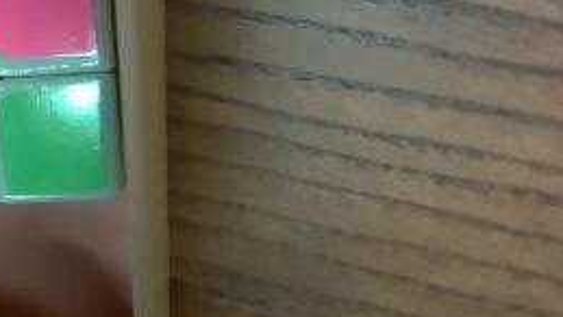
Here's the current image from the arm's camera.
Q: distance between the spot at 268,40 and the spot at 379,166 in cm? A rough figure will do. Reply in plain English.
Straight-line distance, the spot at 268,40 to the spot at 379,166: 4 centimetres.

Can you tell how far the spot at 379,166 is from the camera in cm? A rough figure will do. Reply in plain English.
Relative to the camera, the spot at 379,166 sits at a depth of 17 centimetres.

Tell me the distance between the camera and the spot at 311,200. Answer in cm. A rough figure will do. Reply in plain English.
The distance between the lens and the spot at 311,200 is 16 centimetres.

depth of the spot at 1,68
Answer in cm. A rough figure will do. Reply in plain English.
From where the picture was taken, the spot at 1,68 is about 10 centimetres away.

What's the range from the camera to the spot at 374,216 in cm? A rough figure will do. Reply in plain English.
The camera sees the spot at 374,216 at a depth of 17 centimetres.

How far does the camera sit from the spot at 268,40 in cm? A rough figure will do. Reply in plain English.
The camera is separated from the spot at 268,40 by 16 centimetres.

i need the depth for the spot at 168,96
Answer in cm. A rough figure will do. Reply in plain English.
The spot at 168,96 has a depth from the camera of 16 centimetres.

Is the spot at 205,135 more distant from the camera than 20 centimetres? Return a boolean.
False

